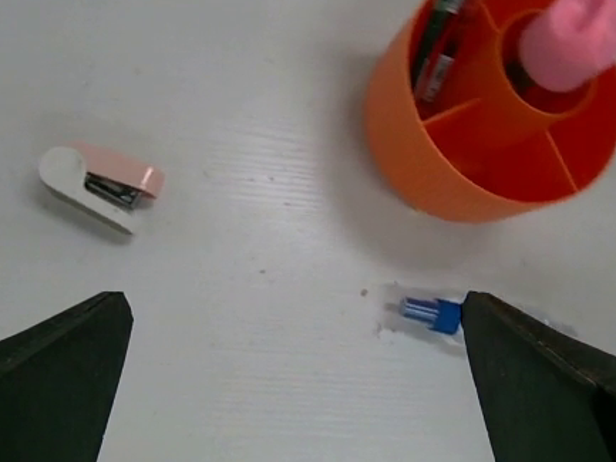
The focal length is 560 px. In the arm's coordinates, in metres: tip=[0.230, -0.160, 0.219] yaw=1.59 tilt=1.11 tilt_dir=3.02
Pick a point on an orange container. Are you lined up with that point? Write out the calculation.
Orange container: at (491, 155)
Going straight down, the gripper lands at: (219, 333)
Gap right in the image ≈ 0.161 m
Gap up in the image ≈ 0.110 m
Image right, in the arm's axes = (cos(yaw), sin(yaw)) = (cos(1.59), sin(1.59)) = (-0.019, 1.000)
Image up, in the arm's axes = (-sin(yaw), cos(yaw)) = (-1.000, -0.019)
Move = gap right · image right + gap up · image up = 0.161 · (-0.019, 1.000) + 0.110 · (-1.000, -0.019) = (-0.113, 0.159) m
New position = tip + move = (0.230, -0.160) + (-0.113, 0.159) = (0.117, -0.001) m
Length of the move = √((-0.113)² + 0.159²) = 0.195 m
Lined up (within 0.02 m)? 0.195 ≥ 0.02, so no
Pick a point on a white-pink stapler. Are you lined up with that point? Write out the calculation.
White-pink stapler: at (103, 181)
Going straight down, the gripper lands at: (219, 333)
Gap right in the image ≈ -0.072 m
Gap up in the image ≈ 0.086 m
Image right, in the arm's axes = (cos(yaw), sin(yaw)) = (cos(1.59), sin(1.59)) = (-0.019, 1.000)
Image up, in the arm's axes = (-sin(yaw), cos(yaw)) = (-1.000, -0.019)
Move = gap right · image right + gap up · image up = -0.072 · (-0.019, 1.000) + 0.086 · (-1.000, -0.019) = (-0.085, -0.074) m
New position = tip + move = (0.230, -0.160) + (-0.085, -0.074) = (0.145, -0.234) m
Length of the move = √((-0.085)² + (-0.074)²) = 0.113 m
Lined up (within 0.02 m)? 0.113 ≥ 0.02, so no
